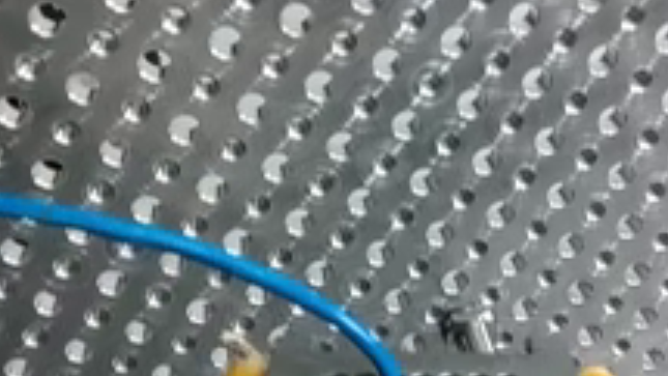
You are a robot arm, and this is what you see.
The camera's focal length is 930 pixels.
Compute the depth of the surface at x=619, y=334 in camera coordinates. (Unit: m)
Roughly 0.320 meters.

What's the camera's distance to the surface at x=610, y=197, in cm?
Roughly 29.3 centimeters.

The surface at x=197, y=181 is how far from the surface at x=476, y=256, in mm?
92 millimeters

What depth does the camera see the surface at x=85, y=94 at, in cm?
It's 26.4 centimeters away.

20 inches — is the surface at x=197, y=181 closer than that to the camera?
yep

